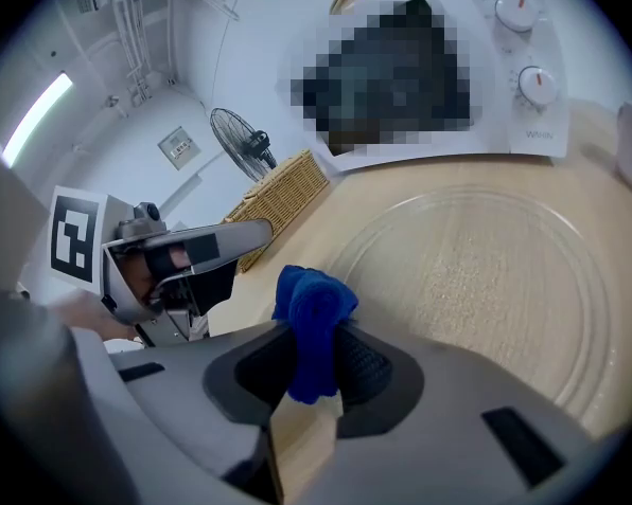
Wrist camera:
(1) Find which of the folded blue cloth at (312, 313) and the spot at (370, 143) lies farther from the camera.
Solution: spot at (370, 143)
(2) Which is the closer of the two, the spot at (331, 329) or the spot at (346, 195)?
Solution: spot at (331, 329)
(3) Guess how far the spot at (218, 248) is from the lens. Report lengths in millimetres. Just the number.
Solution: 111
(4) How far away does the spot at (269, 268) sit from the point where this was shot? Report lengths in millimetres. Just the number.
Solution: 269
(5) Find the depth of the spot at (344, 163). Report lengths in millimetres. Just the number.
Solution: 321
